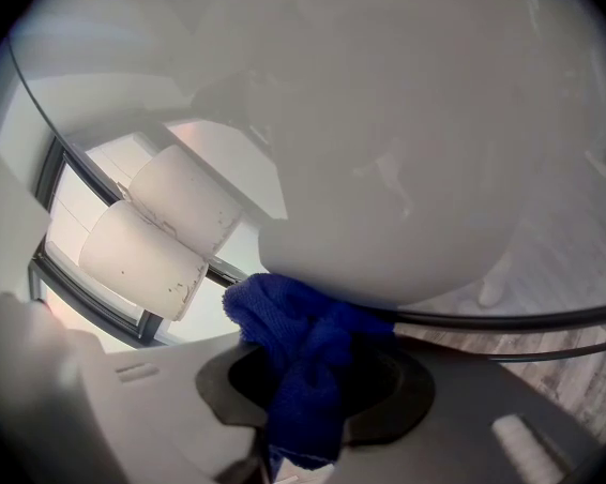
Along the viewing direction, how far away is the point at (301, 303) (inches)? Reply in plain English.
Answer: Approximately 3.6 inches.
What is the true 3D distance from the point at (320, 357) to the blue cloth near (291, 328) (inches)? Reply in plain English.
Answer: That's roughly 0.8 inches.
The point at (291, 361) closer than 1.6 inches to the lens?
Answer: no
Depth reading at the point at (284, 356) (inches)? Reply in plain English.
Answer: 2.9 inches.
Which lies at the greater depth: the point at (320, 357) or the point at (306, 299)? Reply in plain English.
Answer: Looks like the point at (306, 299).
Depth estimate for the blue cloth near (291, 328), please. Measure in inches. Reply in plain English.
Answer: The blue cloth near (291, 328) sits about 3.0 inches away.
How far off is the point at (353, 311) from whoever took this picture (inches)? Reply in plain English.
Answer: Around 3.4 inches.
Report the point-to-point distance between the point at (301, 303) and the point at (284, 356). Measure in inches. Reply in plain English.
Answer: Just about 1.2 inches.
